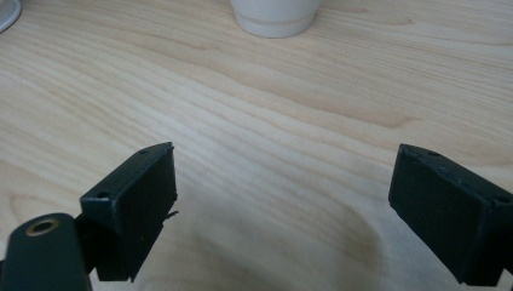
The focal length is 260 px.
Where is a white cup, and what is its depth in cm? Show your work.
Location: (275, 17)
Edges: (236, 18), (313, 18)
Span in pixels = 313 - 236 = 77 px
Actual span ~ 5.5 cm
Distance = focal length * actual span / span in pixels = 260 * 5.5 / 77 = 18.6 cm
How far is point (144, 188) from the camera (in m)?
0.073
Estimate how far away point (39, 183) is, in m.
0.124
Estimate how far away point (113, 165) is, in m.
0.129
